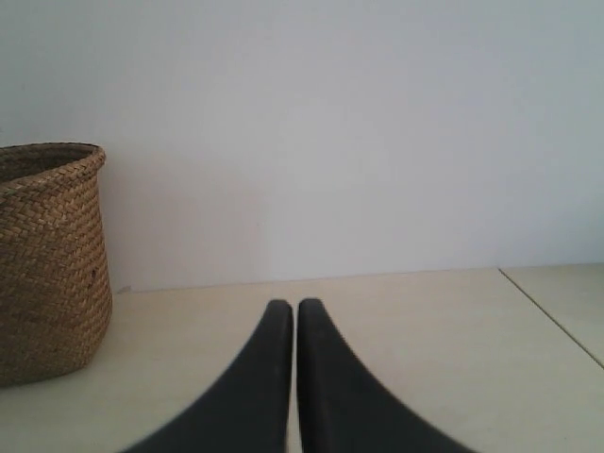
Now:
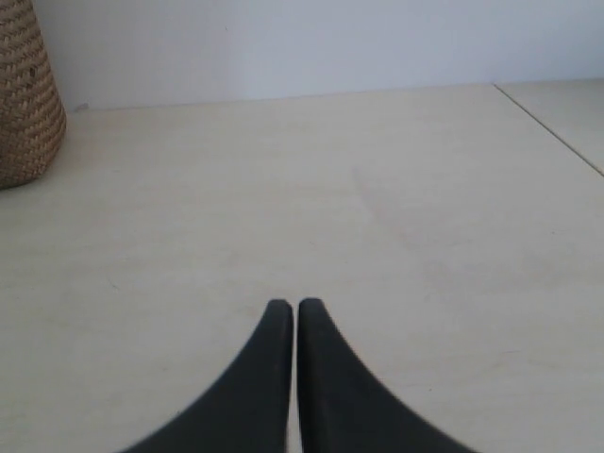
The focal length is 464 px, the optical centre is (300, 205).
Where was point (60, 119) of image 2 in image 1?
[109, 308]
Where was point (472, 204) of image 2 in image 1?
[486, 401]
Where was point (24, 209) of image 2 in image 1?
[69, 400]
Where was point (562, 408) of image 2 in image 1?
out of view
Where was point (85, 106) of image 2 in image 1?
[128, 288]
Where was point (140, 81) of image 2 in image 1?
[179, 267]
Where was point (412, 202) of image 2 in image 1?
[429, 398]
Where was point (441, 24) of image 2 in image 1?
[443, 218]
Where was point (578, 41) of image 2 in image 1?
[570, 230]
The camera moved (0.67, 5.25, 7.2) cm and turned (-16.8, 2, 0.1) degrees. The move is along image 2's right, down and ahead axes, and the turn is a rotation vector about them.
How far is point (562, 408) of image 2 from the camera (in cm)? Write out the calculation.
In image 1: out of view, so can't triangulate
Estimated depth: about 27.9 cm
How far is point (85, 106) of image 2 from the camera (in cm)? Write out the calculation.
In image 1: (128, 288)
Lens distortion: small
Corrected for the turn = (128, 288) rotated by (16.8, -2, -0.1) degrees = (111, 151)
Shift in y = 151 - 106 = 45 px
Pixels from centre = 151 - 205 = -54 px
Depth = (focal length * move down - pixels from centre * move ahead) / shift = (464 * 5.25 - (-54) * 7.2) / 45 = (2436 - (-388.8)) / 45 = 2824.8 / 45 = 62.8 cm
